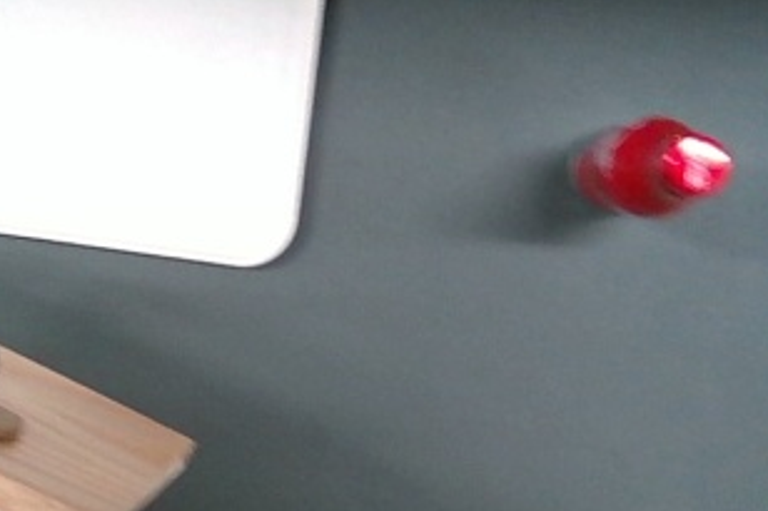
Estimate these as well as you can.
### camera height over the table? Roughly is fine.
It's 627 mm up.

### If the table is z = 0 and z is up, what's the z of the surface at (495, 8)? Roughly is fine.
It's 0 mm up.

